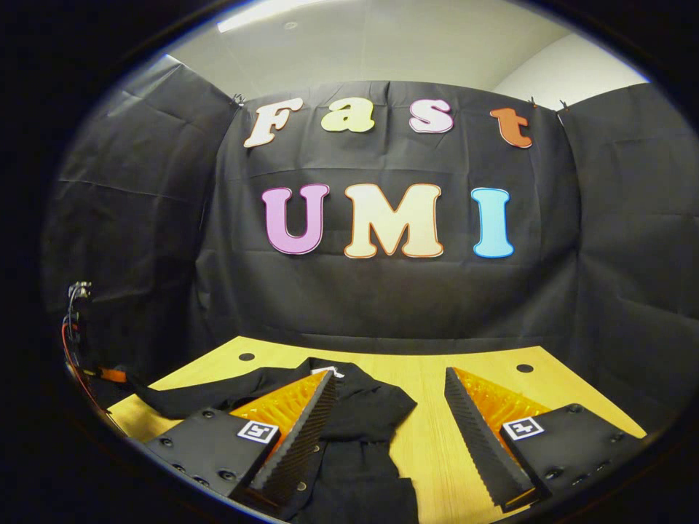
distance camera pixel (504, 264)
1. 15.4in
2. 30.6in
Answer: 2. 30.6in
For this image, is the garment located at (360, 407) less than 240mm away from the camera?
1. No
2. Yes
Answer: 1. No
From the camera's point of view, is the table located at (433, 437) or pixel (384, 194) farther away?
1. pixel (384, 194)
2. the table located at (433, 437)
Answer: 1. pixel (384, 194)
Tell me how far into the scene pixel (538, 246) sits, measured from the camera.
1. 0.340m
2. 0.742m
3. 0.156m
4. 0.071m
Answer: 2. 0.742m
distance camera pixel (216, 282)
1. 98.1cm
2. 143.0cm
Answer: 1. 98.1cm
